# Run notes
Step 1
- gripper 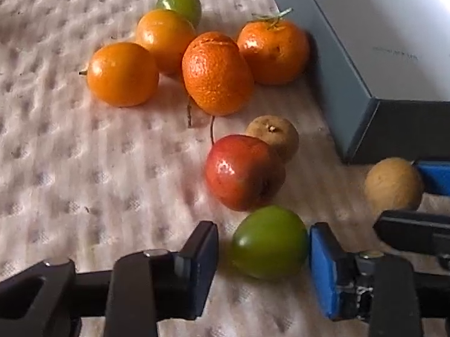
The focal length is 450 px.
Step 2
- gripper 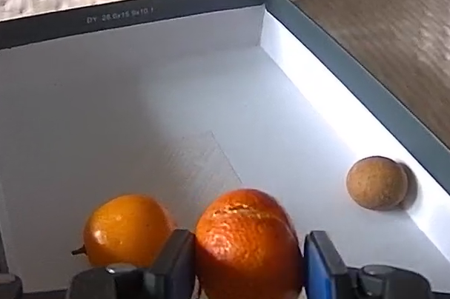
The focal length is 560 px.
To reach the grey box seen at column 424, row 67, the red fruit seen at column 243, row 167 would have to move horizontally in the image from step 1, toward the right.
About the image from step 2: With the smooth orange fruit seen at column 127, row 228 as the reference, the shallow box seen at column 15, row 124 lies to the left in the picture.
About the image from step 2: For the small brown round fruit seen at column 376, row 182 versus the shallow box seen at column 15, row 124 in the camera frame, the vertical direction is down.
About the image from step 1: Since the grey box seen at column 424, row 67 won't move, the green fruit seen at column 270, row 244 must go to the right in the image to meet it.
